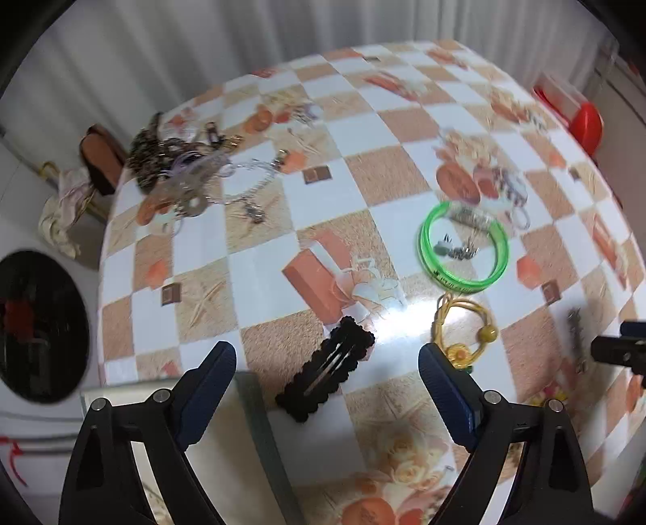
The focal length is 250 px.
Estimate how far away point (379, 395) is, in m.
0.155
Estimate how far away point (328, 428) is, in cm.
15.1
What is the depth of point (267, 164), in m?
0.235
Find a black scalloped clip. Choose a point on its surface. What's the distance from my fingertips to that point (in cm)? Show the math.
Where the fingertips would meet: pixel (325, 340), depth ~ 13.1 cm
Black scalloped clip: pixel (330, 365), depth ~ 16.2 cm
Forward = object depth - fingertip depth = 16.2 - 13.1 = 3.1 cm
Right of the fingertips ~ 0.4 cm
Down from the fingertips ~ 2.6 cm
Total distance = sqrt(forward**2 + right**2 + down**2) = sqrt(3.1**2 + 0.4**2 + 2.6**2) = 4.1 cm
